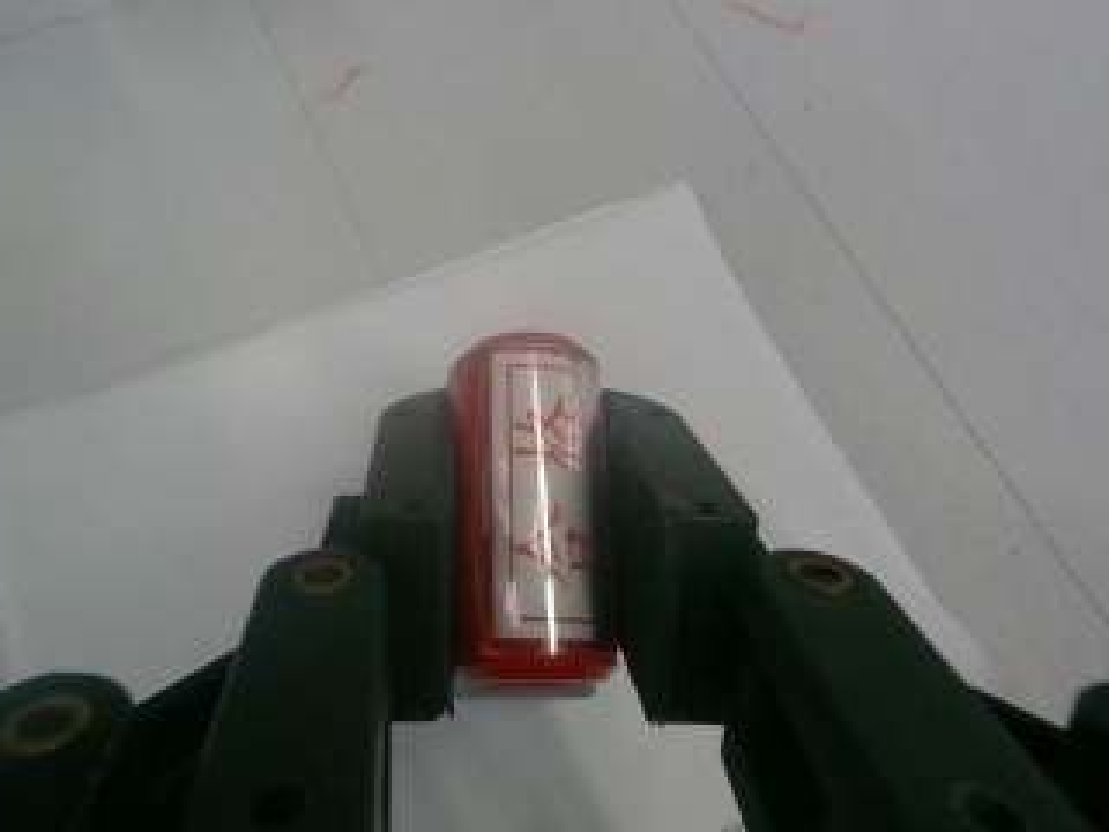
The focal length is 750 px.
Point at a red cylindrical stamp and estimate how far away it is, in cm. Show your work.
Pixel: (525, 376)
Edge pixels: (519, 333), (537, 683)
Apparent span = sqrt((537 - 519)^2 + (683 - 333)^2) = 350 px
Physical span: about 4.6 cm
Depth = focal length * physical span / apparent span = 750 * 4.6 / 350 = 9.9 cm
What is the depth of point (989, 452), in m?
0.141
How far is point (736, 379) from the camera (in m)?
0.143
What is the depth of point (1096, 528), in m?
0.137
